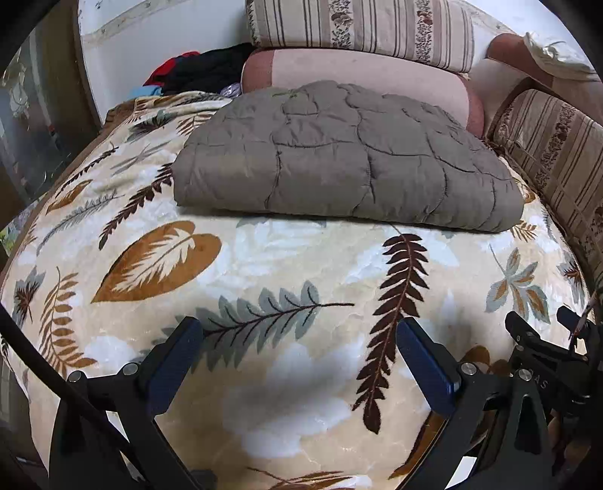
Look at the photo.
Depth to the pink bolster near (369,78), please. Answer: 48.3 cm
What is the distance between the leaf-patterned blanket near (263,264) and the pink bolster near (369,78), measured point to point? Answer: 59.1 cm
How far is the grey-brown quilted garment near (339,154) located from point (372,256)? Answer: 11.3 cm
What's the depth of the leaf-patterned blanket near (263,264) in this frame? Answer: 23.3 cm
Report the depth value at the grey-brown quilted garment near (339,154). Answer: 21.9 cm
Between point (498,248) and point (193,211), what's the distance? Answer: 44.5 cm
